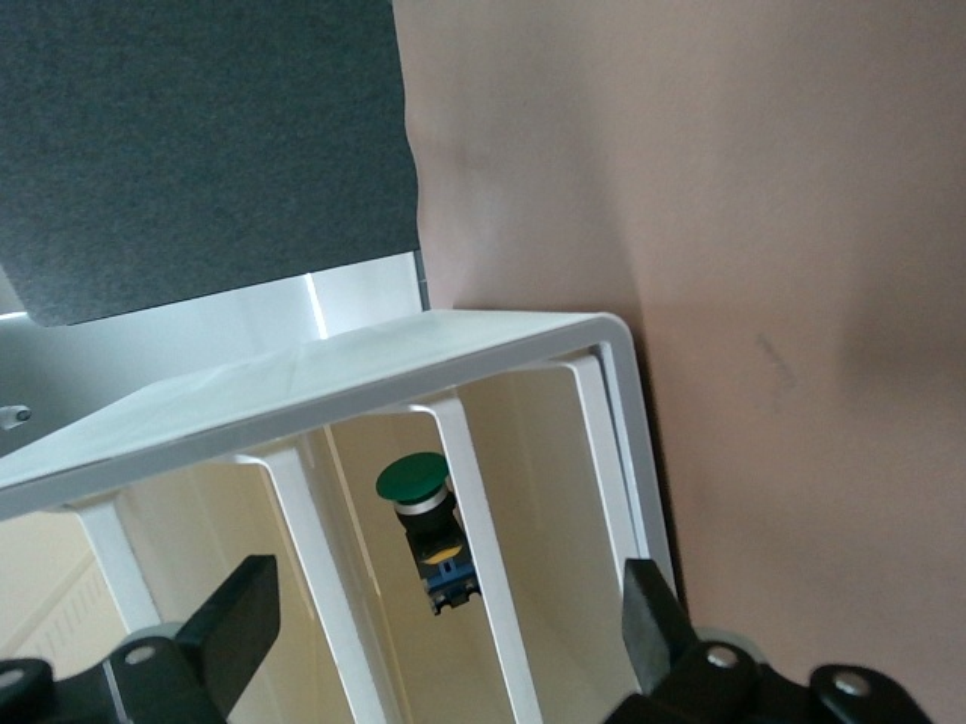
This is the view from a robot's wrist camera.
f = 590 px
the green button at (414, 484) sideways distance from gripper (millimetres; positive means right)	-26
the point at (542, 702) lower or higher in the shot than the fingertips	lower
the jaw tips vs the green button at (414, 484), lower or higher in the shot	lower
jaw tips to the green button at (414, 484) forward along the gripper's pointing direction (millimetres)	126
